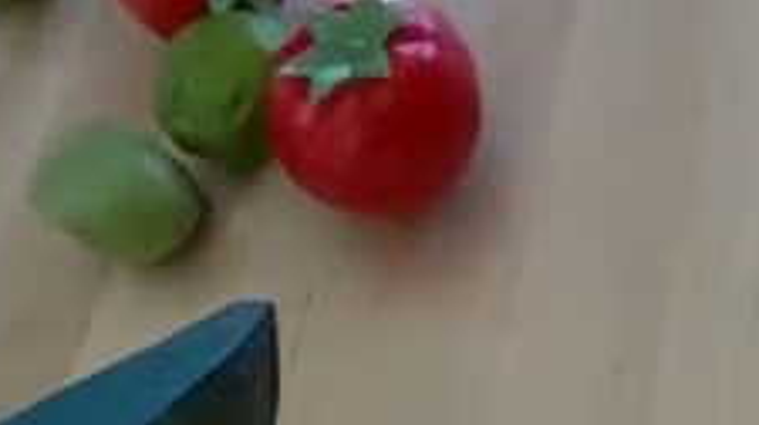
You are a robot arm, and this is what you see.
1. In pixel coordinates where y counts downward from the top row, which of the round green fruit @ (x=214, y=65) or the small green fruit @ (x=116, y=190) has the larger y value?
The small green fruit.
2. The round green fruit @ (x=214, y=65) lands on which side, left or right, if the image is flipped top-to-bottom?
Left.
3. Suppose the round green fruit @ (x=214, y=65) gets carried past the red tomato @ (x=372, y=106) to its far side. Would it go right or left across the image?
Right.
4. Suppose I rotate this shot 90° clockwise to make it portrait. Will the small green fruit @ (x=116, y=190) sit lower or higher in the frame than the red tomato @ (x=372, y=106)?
Higher.
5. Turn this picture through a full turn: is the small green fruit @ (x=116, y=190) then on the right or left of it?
Left.
